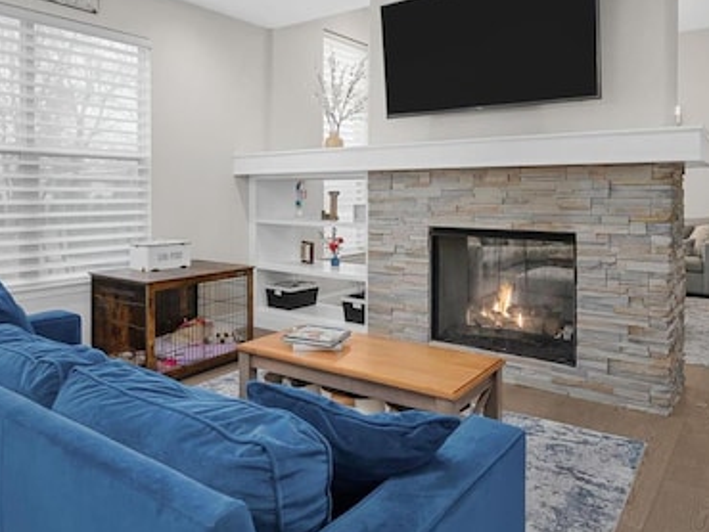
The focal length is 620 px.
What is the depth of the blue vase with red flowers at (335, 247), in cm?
482.2
